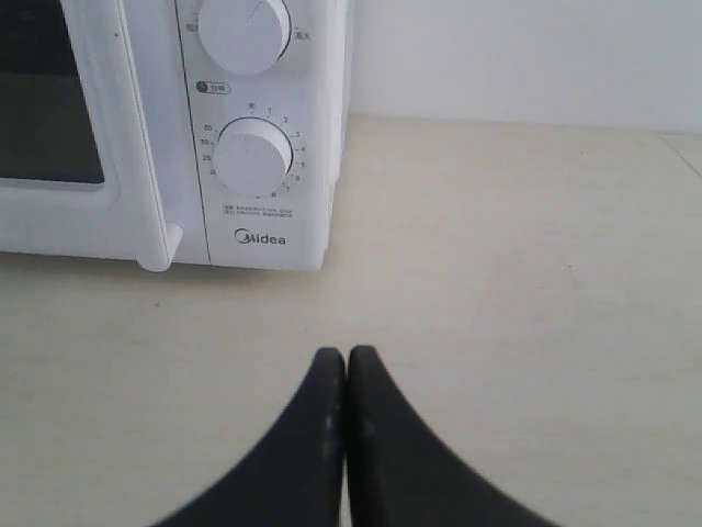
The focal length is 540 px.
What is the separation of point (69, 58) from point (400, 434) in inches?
12.51

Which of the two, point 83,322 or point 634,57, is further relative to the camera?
point 634,57

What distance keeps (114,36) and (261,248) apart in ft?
0.540

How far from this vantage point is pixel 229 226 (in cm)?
37.1

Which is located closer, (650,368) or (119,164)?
(119,164)

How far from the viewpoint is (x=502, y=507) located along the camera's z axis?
6.3 cm

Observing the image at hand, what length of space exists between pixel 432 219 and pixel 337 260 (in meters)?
0.111

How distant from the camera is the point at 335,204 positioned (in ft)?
1.684

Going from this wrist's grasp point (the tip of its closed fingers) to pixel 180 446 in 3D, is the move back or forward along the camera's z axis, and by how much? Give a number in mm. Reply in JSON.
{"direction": "forward", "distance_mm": 182}

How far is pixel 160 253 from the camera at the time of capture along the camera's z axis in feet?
1.138

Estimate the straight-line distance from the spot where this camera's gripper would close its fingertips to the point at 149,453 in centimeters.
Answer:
22.4

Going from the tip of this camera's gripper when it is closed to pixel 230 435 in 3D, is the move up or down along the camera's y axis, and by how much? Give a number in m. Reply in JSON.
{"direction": "down", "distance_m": 0.078}

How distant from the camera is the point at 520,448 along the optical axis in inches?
12.22

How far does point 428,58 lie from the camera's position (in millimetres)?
630

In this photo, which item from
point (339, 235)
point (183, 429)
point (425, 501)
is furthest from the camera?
point (339, 235)

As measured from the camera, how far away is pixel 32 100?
1.097ft

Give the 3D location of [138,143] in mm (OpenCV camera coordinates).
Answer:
(-117, -54, 301)

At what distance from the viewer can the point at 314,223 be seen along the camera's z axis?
36.7 cm

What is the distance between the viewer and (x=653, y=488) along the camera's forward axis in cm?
29.4

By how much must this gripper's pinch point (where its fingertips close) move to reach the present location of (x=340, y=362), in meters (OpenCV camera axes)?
(-0.001, -0.008, -0.013)

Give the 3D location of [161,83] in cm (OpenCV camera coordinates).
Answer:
(-10.7, -9.0, 31.2)

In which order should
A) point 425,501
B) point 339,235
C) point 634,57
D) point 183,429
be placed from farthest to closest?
point 634,57
point 339,235
point 183,429
point 425,501

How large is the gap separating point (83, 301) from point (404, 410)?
364 mm

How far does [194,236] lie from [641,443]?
1.013 feet

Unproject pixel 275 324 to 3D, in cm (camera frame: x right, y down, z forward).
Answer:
(-5.2, 5.9, 38.2)

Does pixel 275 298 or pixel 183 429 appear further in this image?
pixel 275 298

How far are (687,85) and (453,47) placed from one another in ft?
0.914
